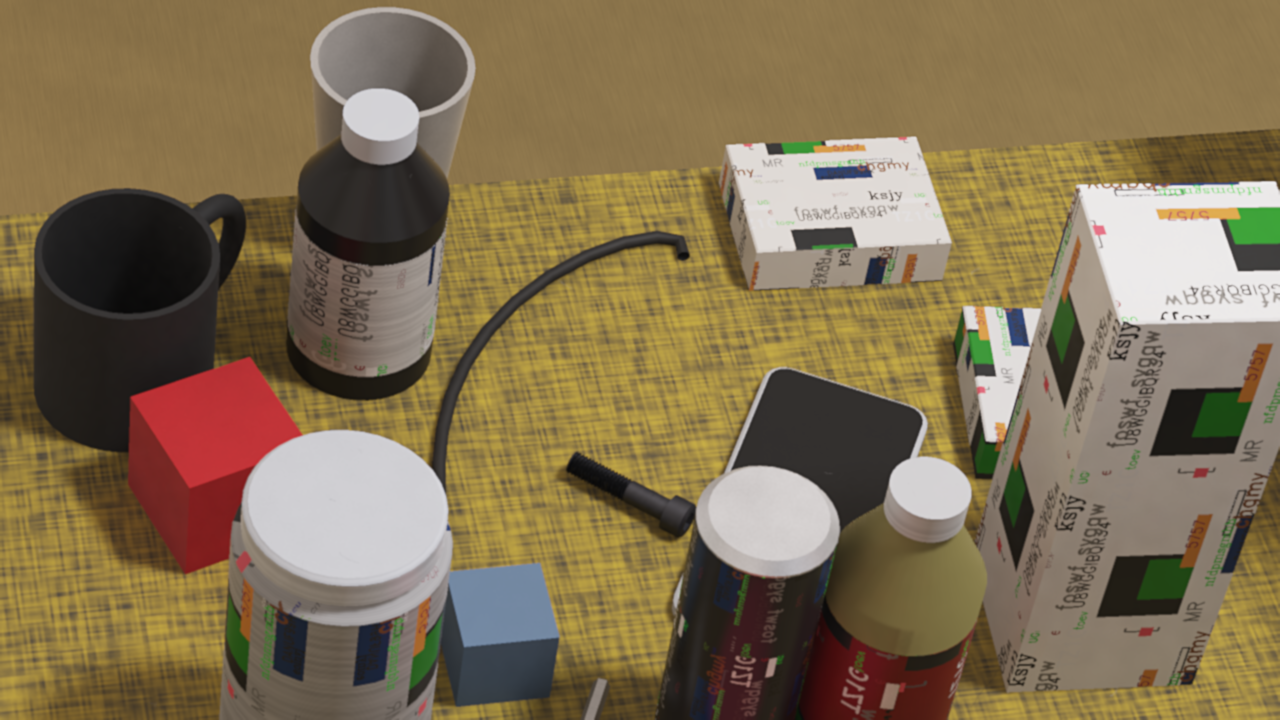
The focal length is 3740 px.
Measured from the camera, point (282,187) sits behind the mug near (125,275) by 100cm.
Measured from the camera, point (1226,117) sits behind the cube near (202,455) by 126cm.
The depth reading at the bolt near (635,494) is 153cm.
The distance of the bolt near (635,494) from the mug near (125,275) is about 23cm.
